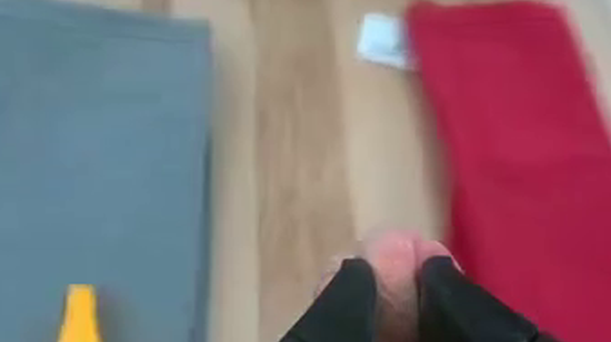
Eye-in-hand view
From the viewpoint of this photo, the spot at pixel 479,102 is 32.1 centimeters away.
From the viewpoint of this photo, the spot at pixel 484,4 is 35.8 centimeters away.
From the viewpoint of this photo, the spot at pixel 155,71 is 27.9 centimeters away.
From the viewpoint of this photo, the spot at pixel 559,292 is 27.6 centimeters away.
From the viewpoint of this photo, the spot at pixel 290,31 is 32.9 centimeters away.
